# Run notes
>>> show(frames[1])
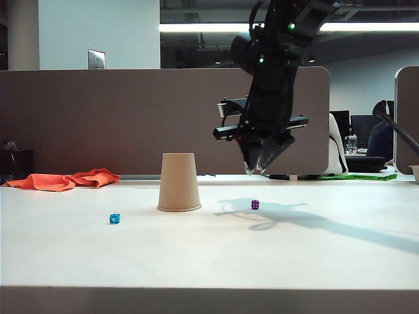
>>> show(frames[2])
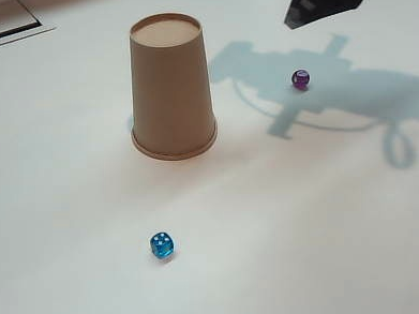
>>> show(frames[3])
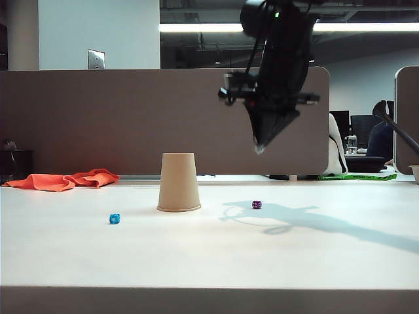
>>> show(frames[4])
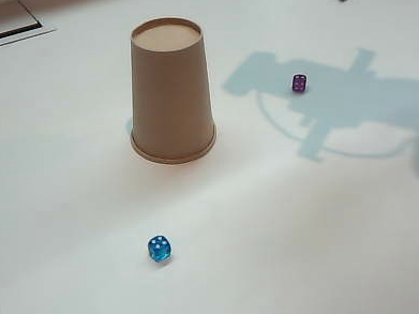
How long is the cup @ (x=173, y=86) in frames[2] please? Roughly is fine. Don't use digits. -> eleven centimetres
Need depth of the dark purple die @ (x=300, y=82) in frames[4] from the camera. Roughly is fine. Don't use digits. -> forty-five centimetres
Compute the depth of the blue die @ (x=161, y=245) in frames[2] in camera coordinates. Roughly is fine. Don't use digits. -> thirty-one centimetres
